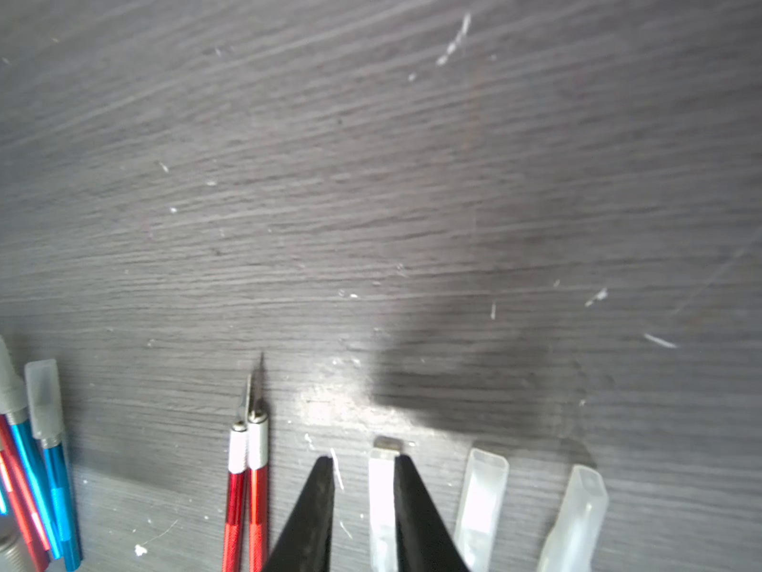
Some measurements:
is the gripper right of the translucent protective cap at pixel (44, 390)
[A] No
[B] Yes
B
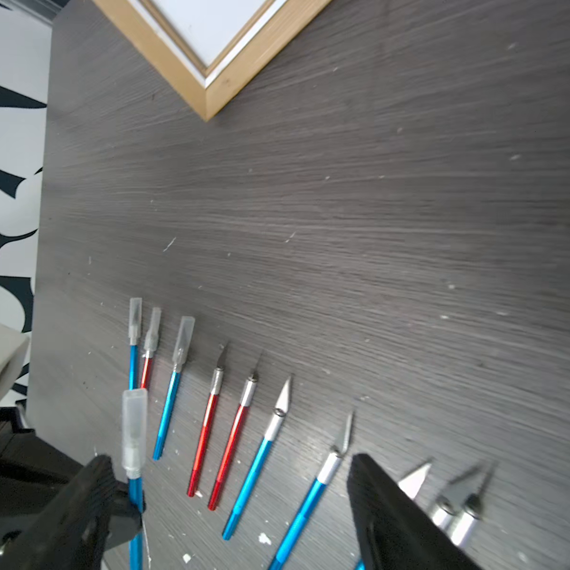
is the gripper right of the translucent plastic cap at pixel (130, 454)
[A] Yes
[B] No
A
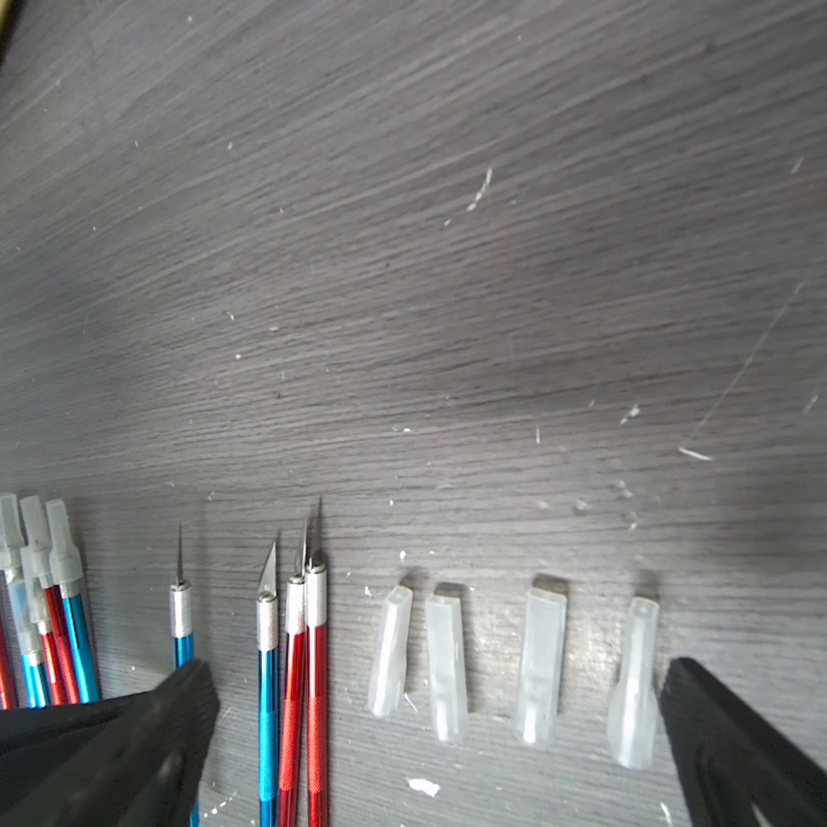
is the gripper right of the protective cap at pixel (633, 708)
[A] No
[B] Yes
A
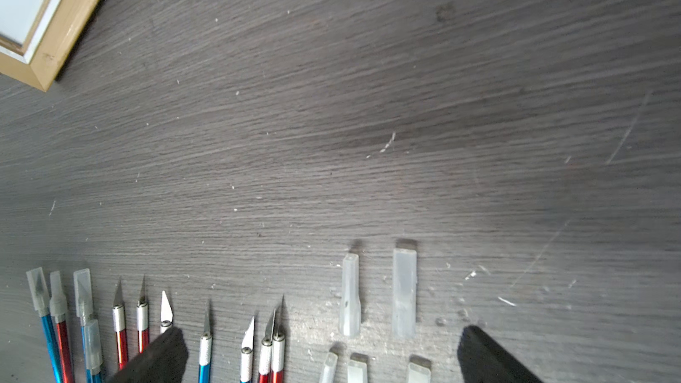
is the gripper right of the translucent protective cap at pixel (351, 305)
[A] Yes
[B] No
B
